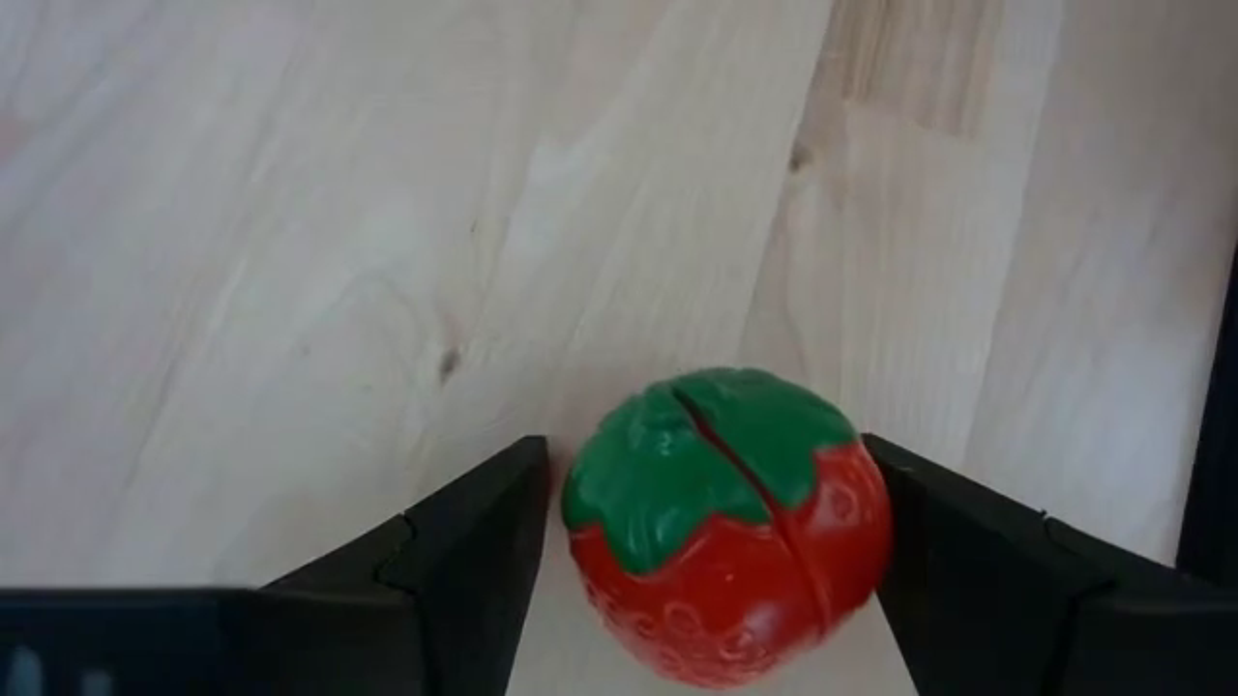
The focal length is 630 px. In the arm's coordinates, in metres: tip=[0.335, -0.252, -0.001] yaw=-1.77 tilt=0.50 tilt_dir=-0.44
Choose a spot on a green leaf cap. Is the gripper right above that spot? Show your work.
Green leaf cap: pixel (650, 472)
Going straight down, the gripper lands at: (682, 463)
Offset right in the picture ≈ -0.009 m
Offset up in the picture ≈ 0.000 m
Picture right, in the arm's axes = (cos(yaw), sin(yaw)) = (cos(-1.77), sin(-1.77)) = (-0.198, -0.980)
Picture up, in the arm's axes = (-sin(yaw), cos(yaw)) = (0.980, -0.198)
Move = offset right × picture right + offset up × picture up = -0.009 × (-0.198, -0.980) + 0.000 × (0.980, -0.198) = (0.002, 0.009) m
Goal = tip + move = (0.335, -0.252) + (0.002, 0.009) = (0.337, -0.243) m
Distance to move = √(0.002² + 0.009²) = 0.009 m
Lined up (within 0.02 m)? 0.009 < 0.02, so yes
